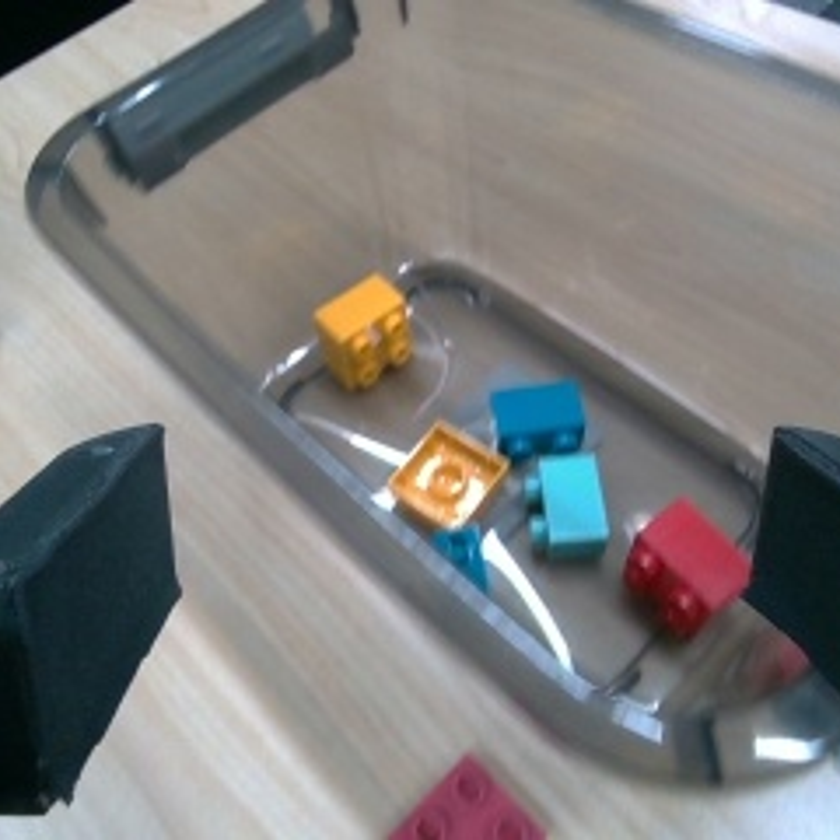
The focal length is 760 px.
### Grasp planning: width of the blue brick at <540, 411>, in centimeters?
About 3.0 centimeters.

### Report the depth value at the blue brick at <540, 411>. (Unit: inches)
About 10.8 inches.

